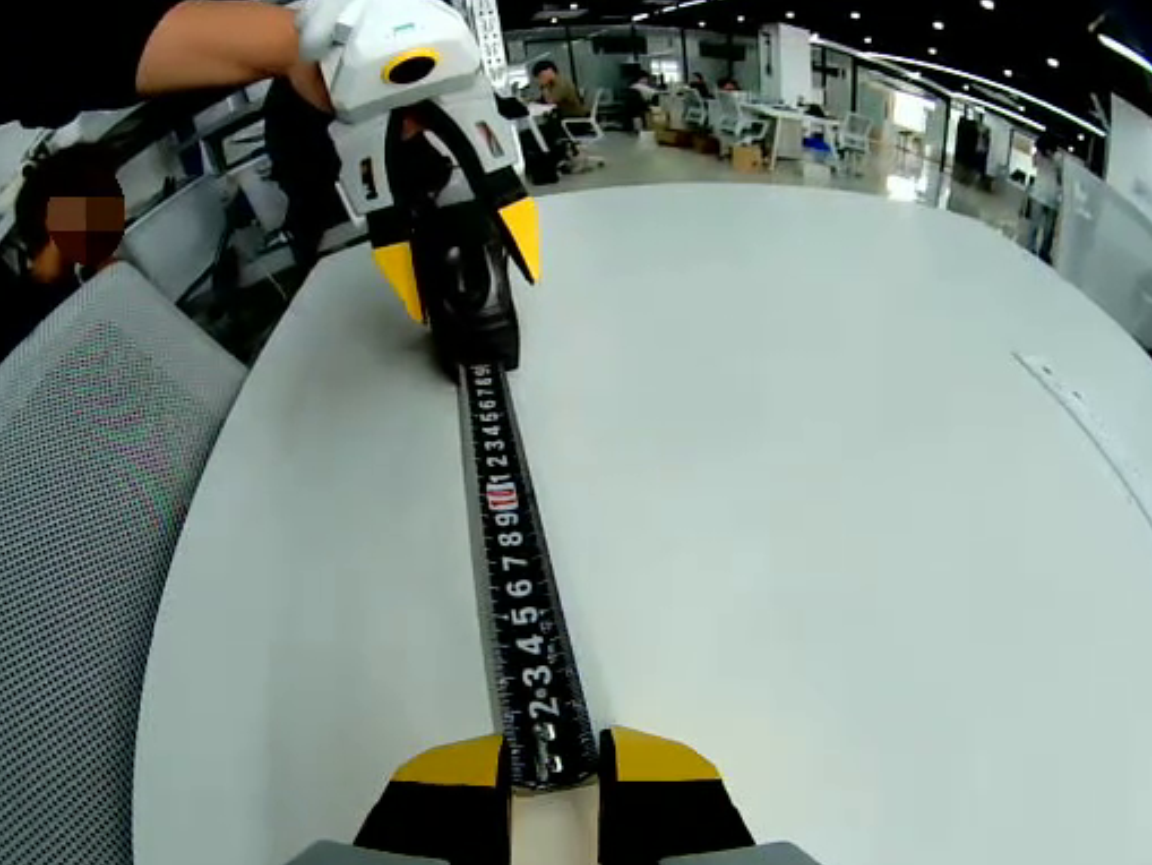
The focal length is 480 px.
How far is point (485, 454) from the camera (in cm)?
19.1
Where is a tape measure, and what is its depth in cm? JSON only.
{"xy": [548, 734], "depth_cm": 11.4}
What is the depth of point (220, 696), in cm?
14.1
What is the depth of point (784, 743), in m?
0.114
